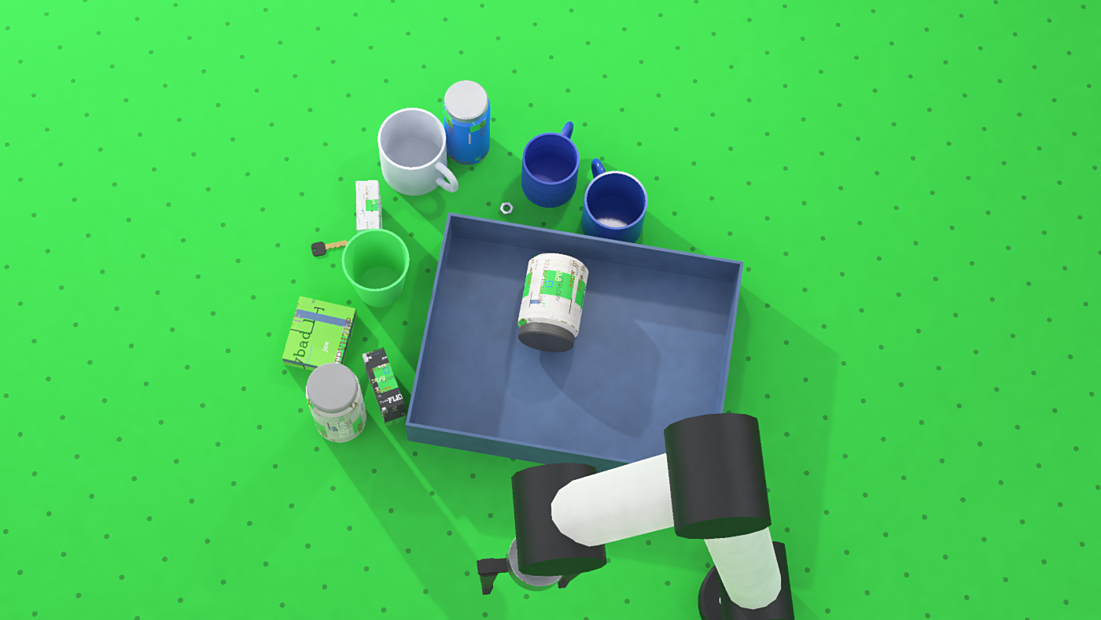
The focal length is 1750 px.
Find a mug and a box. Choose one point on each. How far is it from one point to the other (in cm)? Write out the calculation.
Mug: at (414, 153), depth ≈ 244.4 cm
Box: at (384, 386), depth ≈ 225.3 cm
Gap in the image plane ≈ 31.9 cm
Depth gap = 244.4 - 225.3 = 19.1 cm
Straight-line distance = sqrt(gap in the image plane^2 + depth gap^2) = sqrt(31.9^2 + 19.1^2) = 37.2 cm
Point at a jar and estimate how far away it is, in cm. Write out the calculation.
Pixel: (466, 122)
Opposite edges: (443, 122), (489, 122)
Size in pixels = 489 - 443 = 46 px
True size ≈ 6.1 cm
Depth = focal length * true size / size in pixels = 1750 * 6.1 / 46 = 232.1 cm
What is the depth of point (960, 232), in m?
2.437
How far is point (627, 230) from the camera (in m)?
2.344
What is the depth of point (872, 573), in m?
2.269
